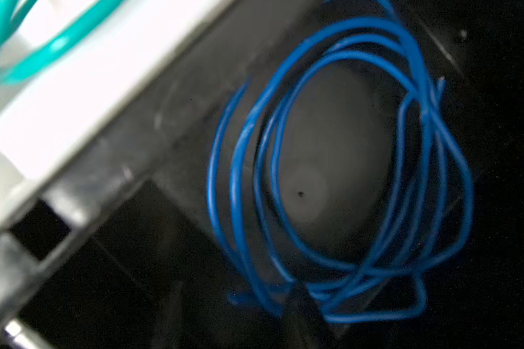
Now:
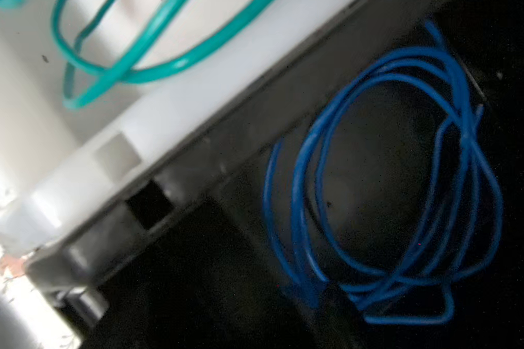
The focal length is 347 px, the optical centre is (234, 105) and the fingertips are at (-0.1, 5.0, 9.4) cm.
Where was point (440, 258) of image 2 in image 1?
[411, 245]
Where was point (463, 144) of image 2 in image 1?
[425, 120]
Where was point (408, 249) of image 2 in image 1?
[377, 238]
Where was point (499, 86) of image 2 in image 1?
[464, 46]
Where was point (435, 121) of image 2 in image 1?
[396, 98]
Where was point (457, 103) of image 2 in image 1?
[416, 77]
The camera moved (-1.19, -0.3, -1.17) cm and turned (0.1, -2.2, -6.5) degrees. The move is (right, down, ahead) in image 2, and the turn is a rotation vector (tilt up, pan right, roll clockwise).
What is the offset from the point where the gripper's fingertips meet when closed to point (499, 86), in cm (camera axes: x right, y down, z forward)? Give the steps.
Match in image 1: (464, 46)
Lens distortion: small, but non-square pixels can throw off triangulation
Estimated depth ≈ 12.9 cm
Right of the camera = (x − centre x) × depth / focal length = (499 − 234) × 12.9 / 347 = 9.9 cm
Down from the camera = (y − centre y) × depth / focal length = (86 − 105) × 12.9 / 347 = -0.7 cm
Offset = (right, down, depth) − fingertips = (9.9, -0.7, 12.9) − (-0.1, 5.0, 9.4) = (10.0, -5.7, 3.5) cm
Between the fingers? no
